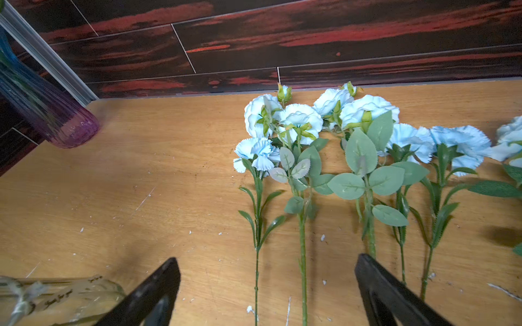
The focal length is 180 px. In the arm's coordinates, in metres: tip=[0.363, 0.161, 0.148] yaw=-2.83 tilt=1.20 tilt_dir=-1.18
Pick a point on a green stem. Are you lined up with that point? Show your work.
Green stem: at (426, 270)
Spot straight below the gripper: (287, 301)
Offset right in the image ≈ 0.146 m
Offset up in the image ≈ 0.024 m
Image right, in the arm's axes = (cos(yaw), sin(yaw)) = (cos(-2.83), sin(-2.83)) = (-0.952, -0.307)
Image up, in the arm's axes = (-sin(yaw), cos(yaw)) = (0.307, -0.952)
Move = offset right × image right + offset up × image up = 0.146 × (-0.952, -0.307) + 0.024 × (0.307, -0.952) = (-0.132, -0.068) m
New position = tip + move = (0.363, 0.161) + (-0.132, -0.068) = (0.231, 0.093) m
Length of the move = √((-0.132)² + (-0.068)²) = 0.148 m
Lined up (within 0.02 m)? 0.148 ≥ 0.02, so no
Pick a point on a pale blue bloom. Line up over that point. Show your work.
Pale blue bloom: at (470, 139)
Spot straight below the gripper: (287, 301)
Offset right in the image ≈ 0.228 m
Offset up in the image ≈ 0.138 m
Image right, in the arm's axes = (cos(yaw), sin(yaw)) = (cos(-2.83), sin(-2.83)) = (-0.952, -0.307)
Image up, in the arm's axes = (-sin(yaw), cos(yaw)) = (0.307, -0.952)
Move = offset right × image right + offset up × image up = 0.228 × (-0.952, -0.307) + 0.138 × (0.307, -0.952) = (-0.175, -0.201) m
New position = tip + move = (0.363, 0.161) + (-0.175, -0.201) = (0.188, -0.040) m
Length of the move = √((-0.175)² + (-0.201)²) = 0.267 m
Lined up before moving (within 0.02 m)? 0.267 ≥ 0.02, so no
